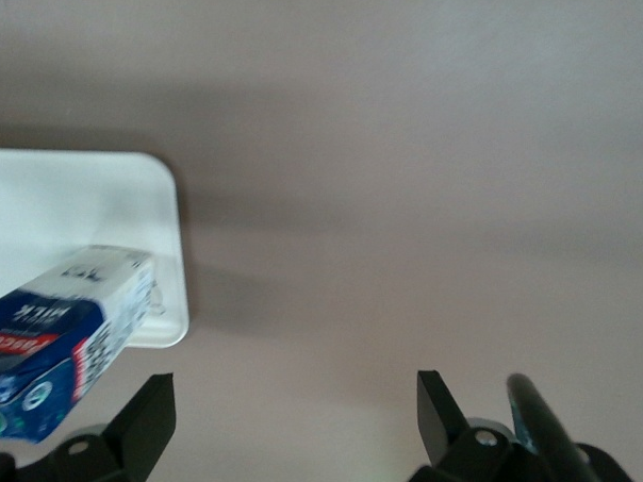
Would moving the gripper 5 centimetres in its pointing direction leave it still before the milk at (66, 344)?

Yes.

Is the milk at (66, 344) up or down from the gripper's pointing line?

Down.

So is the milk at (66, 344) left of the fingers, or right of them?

Left.

